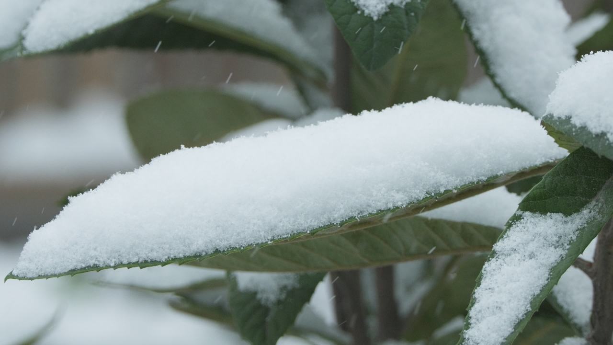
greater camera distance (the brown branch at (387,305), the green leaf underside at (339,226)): brown branch
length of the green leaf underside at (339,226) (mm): 159
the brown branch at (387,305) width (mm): 9
